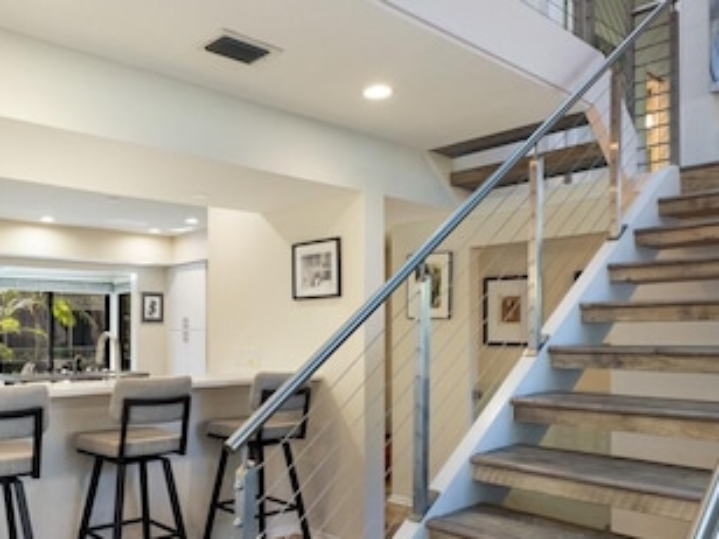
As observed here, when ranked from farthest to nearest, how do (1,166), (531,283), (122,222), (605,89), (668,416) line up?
(122,222) → (605,89) → (1,166) → (531,283) → (668,416)

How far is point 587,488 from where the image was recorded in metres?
2.04

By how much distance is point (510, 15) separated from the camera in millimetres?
3308

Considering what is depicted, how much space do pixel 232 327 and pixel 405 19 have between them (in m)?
2.80

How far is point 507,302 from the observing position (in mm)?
5631

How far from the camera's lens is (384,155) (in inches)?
169

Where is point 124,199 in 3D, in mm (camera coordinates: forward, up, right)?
(5067, 533, -1804)

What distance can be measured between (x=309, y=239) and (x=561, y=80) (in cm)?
165

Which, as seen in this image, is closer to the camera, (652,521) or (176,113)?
(176,113)

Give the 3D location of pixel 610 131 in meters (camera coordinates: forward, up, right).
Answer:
(3.44, 0.61, 1.11)

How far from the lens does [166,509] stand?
3487mm

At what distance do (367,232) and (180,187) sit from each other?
3.68ft

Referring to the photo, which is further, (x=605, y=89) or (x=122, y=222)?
(x=122, y=222)

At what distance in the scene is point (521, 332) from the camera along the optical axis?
5450 millimetres

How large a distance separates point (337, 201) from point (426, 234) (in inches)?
58.6

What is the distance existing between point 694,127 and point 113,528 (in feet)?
14.4

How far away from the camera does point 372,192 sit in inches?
165

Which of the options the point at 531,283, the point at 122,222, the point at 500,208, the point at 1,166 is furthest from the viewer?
the point at 122,222

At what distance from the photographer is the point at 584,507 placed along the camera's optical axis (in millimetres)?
4974

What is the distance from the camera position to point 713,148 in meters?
4.93

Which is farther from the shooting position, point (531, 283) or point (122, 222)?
point (122, 222)

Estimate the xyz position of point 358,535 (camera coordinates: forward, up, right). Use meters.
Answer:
(3.96, -1.59, -0.02)

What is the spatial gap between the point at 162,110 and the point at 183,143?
17 centimetres
